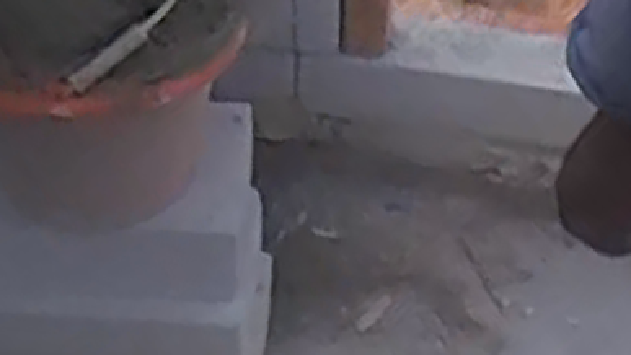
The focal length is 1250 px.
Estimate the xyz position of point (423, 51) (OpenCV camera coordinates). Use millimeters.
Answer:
(130, -152, 1500)

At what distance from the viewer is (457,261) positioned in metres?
1.536

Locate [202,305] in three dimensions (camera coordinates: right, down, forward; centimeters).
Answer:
(-11.1, 12.6, 124.1)

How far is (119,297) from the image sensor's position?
1233 millimetres

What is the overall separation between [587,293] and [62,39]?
2.412 feet

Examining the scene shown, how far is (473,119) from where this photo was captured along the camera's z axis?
58.85 inches

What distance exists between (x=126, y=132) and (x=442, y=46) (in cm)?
55.3

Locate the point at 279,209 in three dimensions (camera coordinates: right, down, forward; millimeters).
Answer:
(-44, 39, 1537)

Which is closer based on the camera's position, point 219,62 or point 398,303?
point 219,62

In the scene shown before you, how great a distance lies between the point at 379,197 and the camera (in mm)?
1577

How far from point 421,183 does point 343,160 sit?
0.340 feet

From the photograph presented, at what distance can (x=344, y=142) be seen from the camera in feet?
5.222

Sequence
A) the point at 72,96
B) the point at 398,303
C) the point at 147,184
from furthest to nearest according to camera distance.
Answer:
the point at 398,303, the point at 147,184, the point at 72,96

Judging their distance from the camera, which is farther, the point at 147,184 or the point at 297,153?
the point at 297,153

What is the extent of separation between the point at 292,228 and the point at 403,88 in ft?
0.721

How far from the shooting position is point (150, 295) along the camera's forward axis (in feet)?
4.053

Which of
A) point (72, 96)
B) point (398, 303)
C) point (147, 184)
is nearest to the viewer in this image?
point (72, 96)

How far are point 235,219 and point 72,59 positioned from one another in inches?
10.86

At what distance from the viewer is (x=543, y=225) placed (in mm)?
1537

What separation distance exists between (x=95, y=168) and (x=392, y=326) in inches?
20.29

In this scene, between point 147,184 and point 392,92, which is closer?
point 147,184

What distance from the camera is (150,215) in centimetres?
119.6

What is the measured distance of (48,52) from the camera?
1061 mm
